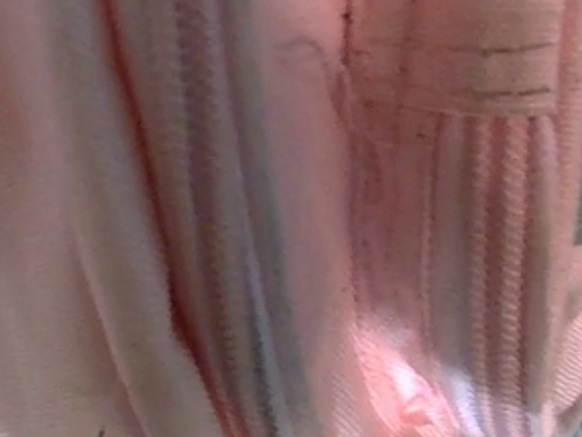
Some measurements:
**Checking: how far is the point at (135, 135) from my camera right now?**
9.3 cm

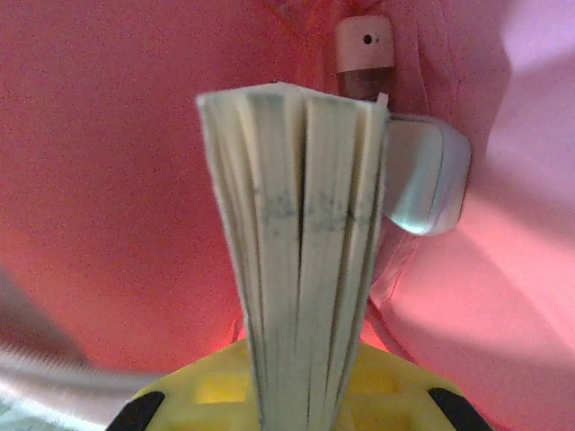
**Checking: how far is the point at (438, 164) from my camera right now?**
21.9 cm

